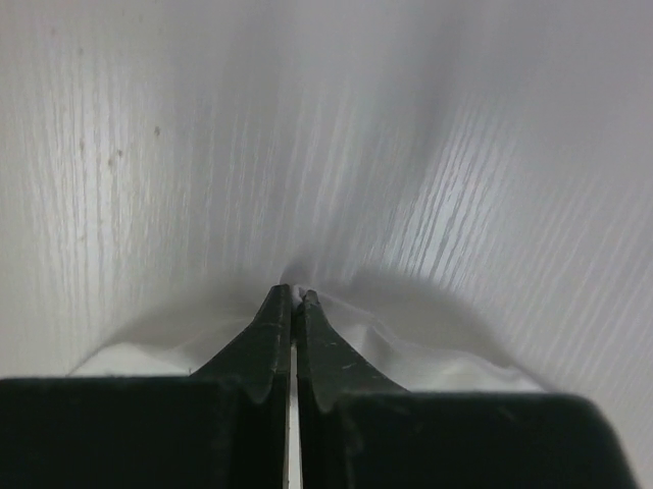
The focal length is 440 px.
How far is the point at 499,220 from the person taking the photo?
0.464 ft

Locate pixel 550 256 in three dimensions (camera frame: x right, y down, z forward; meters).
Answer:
(0.072, 0.004, 0.148)

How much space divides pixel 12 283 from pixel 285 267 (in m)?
0.095

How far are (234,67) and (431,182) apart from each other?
66 millimetres

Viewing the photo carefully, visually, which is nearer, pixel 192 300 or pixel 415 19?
pixel 415 19

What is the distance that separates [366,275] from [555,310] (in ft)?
0.219

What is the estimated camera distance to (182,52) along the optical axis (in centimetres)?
11.7

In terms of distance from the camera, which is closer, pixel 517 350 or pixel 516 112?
pixel 516 112

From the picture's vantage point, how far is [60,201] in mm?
132

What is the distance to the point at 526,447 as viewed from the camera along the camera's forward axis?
0.105 ft

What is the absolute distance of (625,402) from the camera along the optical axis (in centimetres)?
17.5

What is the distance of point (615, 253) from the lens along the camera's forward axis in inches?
5.83

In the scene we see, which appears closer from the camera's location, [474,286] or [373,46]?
[373,46]

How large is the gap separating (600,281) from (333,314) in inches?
3.52

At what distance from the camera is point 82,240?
5.43 inches

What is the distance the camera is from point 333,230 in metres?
0.140

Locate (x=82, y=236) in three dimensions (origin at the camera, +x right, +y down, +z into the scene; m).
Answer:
(-0.080, -0.003, 0.137)

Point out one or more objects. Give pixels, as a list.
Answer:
- white cloth (333, 311)
